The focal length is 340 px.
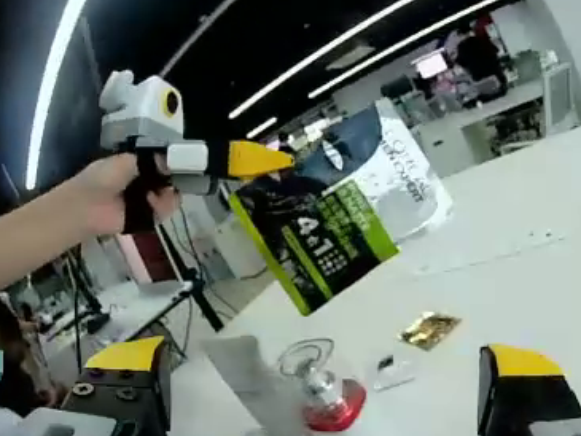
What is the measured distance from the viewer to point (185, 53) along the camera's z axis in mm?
3432

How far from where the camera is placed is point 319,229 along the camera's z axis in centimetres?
24.1

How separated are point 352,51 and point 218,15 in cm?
258.6

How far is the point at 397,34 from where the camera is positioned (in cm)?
445.3

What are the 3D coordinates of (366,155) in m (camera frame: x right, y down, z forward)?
(0.060, -0.049, 0.254)

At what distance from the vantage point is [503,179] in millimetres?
725

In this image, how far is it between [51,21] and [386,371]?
9.435 ft

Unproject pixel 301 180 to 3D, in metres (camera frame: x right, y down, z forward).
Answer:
(0.008, -0.028, 0.253)

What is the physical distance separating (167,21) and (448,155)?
2771mm

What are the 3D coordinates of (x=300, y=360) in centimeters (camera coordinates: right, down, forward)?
(0.5, 8.6, 18.9)

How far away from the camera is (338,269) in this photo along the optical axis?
0.769 feet

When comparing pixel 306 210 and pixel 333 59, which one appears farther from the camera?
pixel 333 59

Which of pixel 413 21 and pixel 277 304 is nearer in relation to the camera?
pixel 277 304

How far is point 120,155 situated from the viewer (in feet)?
0.887

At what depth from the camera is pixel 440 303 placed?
438mm

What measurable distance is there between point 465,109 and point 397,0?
2371 mm

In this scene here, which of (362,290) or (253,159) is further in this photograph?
(362,290)

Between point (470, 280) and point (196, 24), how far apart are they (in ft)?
11.354

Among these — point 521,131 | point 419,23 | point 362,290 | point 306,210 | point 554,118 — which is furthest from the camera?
point 419,23

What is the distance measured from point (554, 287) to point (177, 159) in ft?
1.406

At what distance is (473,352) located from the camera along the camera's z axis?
1.013 ft

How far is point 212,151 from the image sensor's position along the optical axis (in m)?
0.249

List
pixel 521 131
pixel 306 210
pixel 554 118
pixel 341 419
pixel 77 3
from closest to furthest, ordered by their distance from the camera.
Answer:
1. pixel 341 419
2. pixel 306 210
3. pixel 554 118
4. pixel 77 3
5. pixel 521 131
